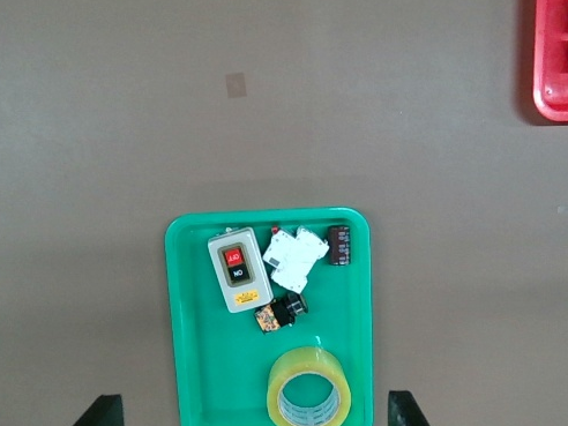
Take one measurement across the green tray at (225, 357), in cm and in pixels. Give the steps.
Real size: about 26.1 cm
Edges: (174, 333), (371, 324)
Size in pixels = sqrt((371 - 174)^2 + (333 - 324)^2) = 197 px
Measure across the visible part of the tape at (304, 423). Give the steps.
Real size: about 10.7 cm
Edges: (268, 392), (350, 392)
Size in pixels = 350 - 268 = 82 px
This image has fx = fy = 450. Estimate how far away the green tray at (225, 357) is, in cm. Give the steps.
Distance = focal length * real size / size in pixels = 450 * 26.1 / 197 = 59.6 cm
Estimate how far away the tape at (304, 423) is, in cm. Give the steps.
Distance = focal length * real size / size in pixels = 450 * 10.7 / 82 = 58.7 cm
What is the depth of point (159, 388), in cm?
63.1
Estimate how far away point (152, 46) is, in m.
0.559
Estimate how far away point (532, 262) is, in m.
0.613
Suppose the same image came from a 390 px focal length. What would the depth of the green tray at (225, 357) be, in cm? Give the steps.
Distance = focal length * real size / size in pixels = 390 * 26.1 / 197 = 51.7 cm
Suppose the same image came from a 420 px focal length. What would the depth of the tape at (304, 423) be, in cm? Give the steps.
Distance = focal length * real size / size in pixels = 420 * 10.7 / 82 = 54.8 cm
